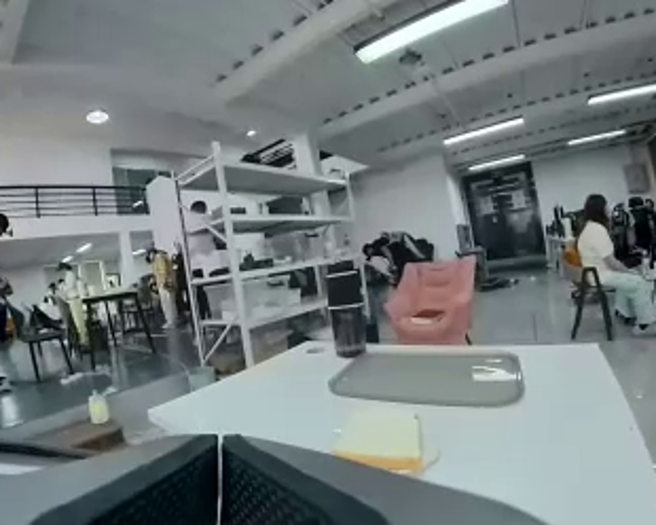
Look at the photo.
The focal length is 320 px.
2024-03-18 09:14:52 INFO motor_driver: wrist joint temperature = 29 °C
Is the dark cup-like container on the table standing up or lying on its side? It is standing upright.
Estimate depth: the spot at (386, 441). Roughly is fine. 0.4m
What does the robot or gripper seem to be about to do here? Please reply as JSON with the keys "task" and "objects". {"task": "possibly picking up the pale yellow item and placing it on the tray", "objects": ["pale yellow square item", "gray tray"]}
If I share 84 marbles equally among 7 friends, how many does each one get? Each friend gets 12 marbles.
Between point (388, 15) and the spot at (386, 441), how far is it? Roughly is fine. 3.1m
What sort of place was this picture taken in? It was taken in a large indoor workspace with a white table, metal shelving and people in the background.
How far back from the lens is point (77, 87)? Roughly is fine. 1.8m
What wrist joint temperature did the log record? 29 °C
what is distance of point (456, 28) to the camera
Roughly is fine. 2.7m
